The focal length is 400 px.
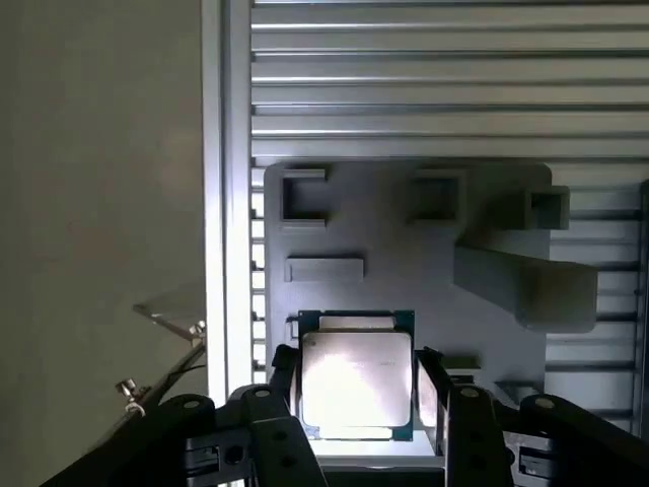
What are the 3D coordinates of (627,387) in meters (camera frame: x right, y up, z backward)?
(0.237, -0.109, -0.309)

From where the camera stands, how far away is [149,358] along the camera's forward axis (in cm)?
117.5

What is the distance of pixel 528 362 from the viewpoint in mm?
304

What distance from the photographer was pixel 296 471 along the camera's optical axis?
0.073 meters

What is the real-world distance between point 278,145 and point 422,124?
0.110m

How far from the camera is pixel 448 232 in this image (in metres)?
0.297

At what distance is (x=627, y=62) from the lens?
0.298 metres

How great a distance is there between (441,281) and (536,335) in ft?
0.280

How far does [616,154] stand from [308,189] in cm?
23.4

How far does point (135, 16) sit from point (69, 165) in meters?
0.469

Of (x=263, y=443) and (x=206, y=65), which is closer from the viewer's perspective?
(x=263, y=443)

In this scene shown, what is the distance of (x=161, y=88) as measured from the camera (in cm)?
113.8

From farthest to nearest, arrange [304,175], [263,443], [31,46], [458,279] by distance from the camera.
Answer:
1. [31,46]
2. [458,279]
3. [304,175]
4. [263,443]

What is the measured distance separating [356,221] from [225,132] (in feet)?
0.397

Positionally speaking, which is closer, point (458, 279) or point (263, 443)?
point (263, 443)

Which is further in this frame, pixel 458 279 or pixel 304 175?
pixel 458 279

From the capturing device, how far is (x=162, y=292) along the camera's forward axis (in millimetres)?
1164

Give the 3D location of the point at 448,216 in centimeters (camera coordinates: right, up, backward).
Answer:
(8.7, 2.2, -27.8)

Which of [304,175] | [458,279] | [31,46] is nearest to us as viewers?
[304,175]

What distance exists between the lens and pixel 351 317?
5.82 inches

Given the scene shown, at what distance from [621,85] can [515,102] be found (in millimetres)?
81

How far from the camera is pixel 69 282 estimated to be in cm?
117.3

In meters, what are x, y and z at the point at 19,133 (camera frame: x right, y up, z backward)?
(-0.892, 0.336, -1.157)
